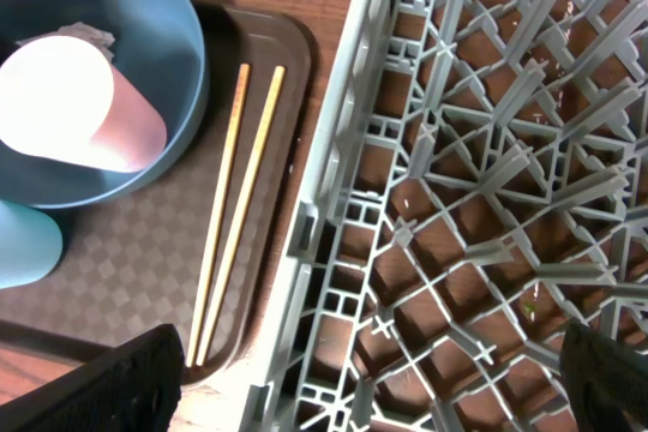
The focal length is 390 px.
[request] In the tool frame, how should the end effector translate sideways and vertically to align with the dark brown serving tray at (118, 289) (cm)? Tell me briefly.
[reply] Move 19.2 cm left and 10.7 cm down.
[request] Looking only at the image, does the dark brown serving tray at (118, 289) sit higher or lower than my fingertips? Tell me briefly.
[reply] The dark brown serving tray at (118, 289) is higher in the image.
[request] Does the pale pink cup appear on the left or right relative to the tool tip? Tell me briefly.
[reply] Left, I think.
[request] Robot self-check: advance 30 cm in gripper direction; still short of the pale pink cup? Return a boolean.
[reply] false
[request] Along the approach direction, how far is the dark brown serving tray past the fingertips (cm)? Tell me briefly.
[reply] Close to 17.6 cm.
